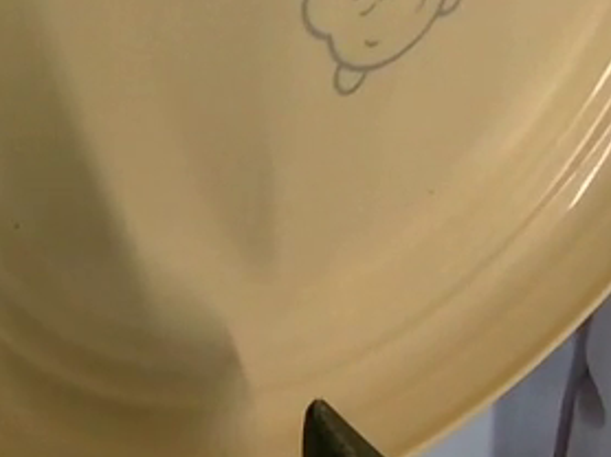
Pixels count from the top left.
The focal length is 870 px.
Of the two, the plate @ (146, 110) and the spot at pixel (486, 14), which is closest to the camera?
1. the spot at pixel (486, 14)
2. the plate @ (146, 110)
2.

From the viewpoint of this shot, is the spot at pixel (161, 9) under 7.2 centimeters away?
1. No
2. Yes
1.

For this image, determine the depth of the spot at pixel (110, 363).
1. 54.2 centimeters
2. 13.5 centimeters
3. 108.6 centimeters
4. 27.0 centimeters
2.

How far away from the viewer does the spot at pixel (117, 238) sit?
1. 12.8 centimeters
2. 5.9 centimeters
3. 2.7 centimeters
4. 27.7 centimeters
1.

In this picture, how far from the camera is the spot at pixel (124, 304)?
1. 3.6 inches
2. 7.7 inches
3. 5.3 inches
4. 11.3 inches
3.

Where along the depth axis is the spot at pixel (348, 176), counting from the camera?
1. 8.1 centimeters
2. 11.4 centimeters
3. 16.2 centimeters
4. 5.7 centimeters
3.

